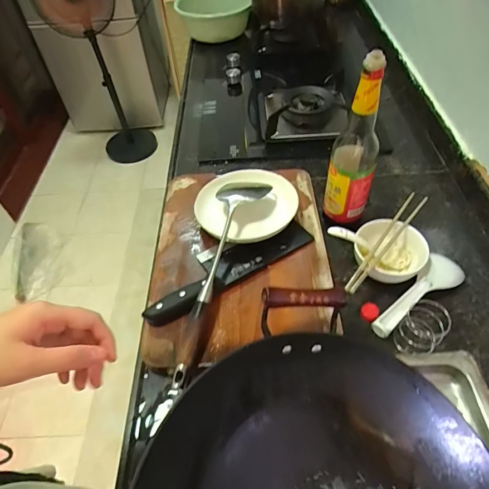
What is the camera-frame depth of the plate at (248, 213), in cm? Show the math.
Edge pixels: (193, 206), (298, 206)
True size parallel to the image plane ≈ 18.3 cm
Size in the image = 298 - 193 = 105 px
Focal length ≈ 370 px
Distance from the camera = focal length * true size / size in the image = 370 * 18.3 / 105 = 64.5 cm
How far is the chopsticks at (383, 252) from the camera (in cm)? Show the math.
Edge pixels: (425, 196), (349, 293)
True size parallel to the image plane ≈ 19.1 cm
Size in the image = sqrt((425 - 349)^2 + (293 - 196)^2) = 123 px
Distance from the camera = focal length * true size / size in the image = 370 * 19.1 / 123 = 57.5 cm
